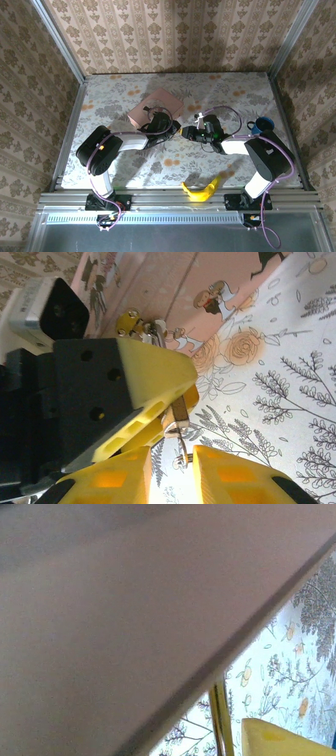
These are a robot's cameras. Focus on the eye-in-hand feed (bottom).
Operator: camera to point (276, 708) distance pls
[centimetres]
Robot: Approximately 26 cm.
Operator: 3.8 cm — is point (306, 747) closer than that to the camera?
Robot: No.
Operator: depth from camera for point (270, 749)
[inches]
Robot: Approximately 3 in.
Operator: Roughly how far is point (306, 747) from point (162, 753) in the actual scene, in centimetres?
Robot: Approximately 3 cm.
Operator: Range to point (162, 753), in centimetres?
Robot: Approximately 7 cm.
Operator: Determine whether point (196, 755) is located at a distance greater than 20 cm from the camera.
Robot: No.
